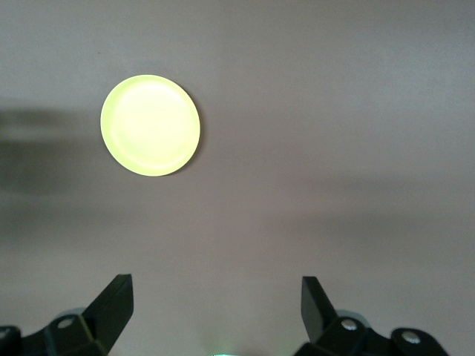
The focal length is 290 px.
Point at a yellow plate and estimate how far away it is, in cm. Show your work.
Position in the image: (149, 115)
Edge pixels: (150, 75), (150, 175)
Apparent size = 175 − 75 = 100 px
Physical size ≈ 18.4 cm
Distance = focal length × physical size / apparent size = 290 × 18.4 / 100 = 53.4 cm
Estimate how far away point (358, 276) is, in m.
0.602
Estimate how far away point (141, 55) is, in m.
0.517
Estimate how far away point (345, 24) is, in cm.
49.8
